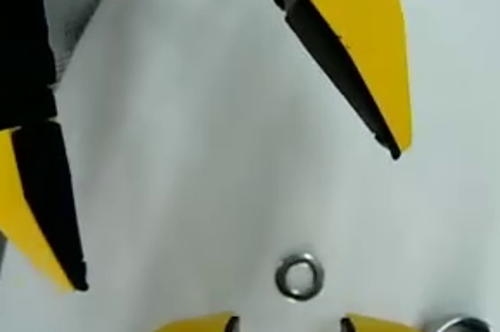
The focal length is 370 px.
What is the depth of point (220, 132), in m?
0.150
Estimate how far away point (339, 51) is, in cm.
8.2
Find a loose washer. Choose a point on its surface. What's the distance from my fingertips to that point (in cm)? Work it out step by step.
Where the fingertips would meet: at (284, 326), depth ≈ 12.5 cm
Loose washer: at (300, 277), depth ≈ 13.9 cm
Forward = object depth - fingertip depth = 13.9 - 12.5 = 1.4 cm
Right of the fingertips ≈ 0.6 cm
Down from the fingertips ≈ -1.5 cm
Total distance = √(forward² + right² + down²) = √(1.4² + 0.6² + (-1.5)²) = 2.1 cm
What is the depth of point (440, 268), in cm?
13.7
